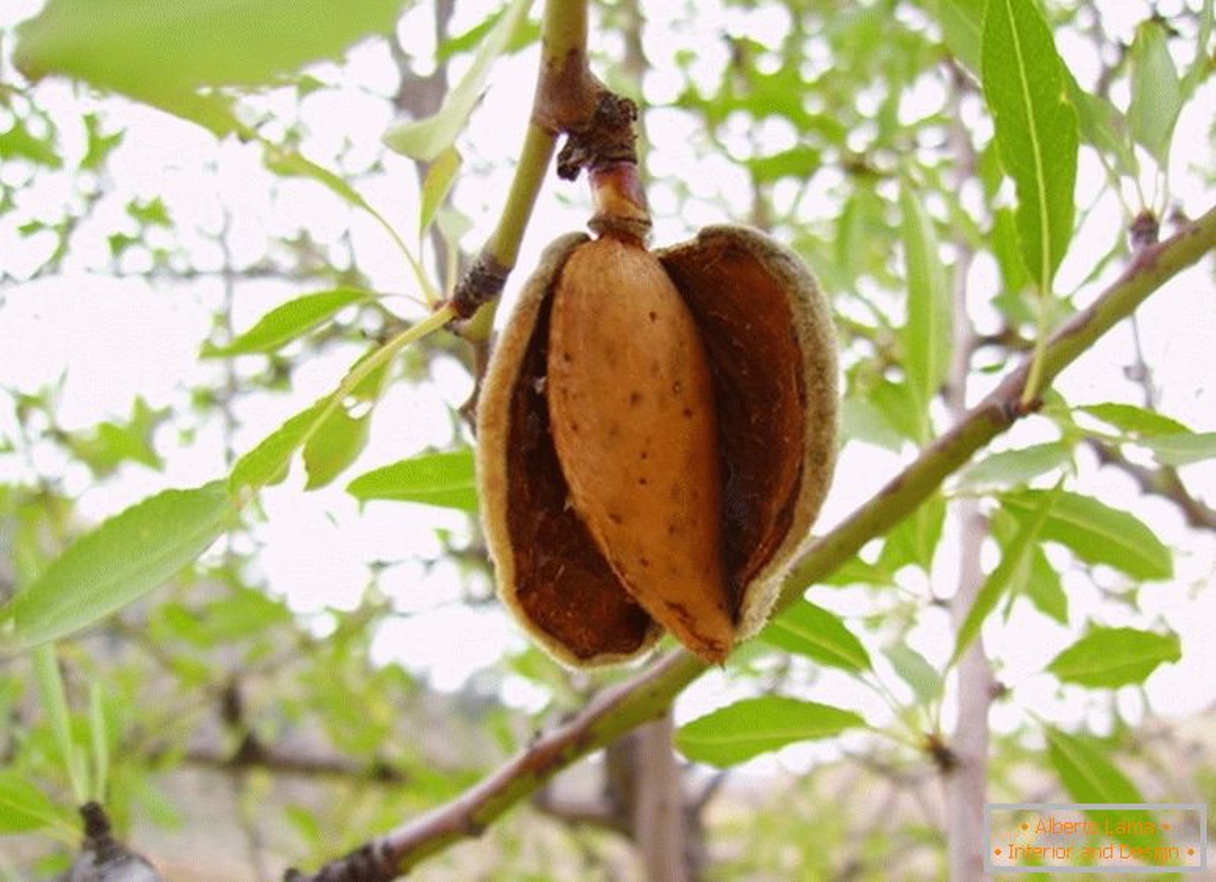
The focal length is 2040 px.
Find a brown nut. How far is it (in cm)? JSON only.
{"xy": [656, 440], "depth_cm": 19.7}
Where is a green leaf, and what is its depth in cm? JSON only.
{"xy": [924, 308], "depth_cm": 27.9}
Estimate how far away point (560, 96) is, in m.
0.193
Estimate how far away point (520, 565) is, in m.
0.202
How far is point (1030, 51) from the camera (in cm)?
22.3
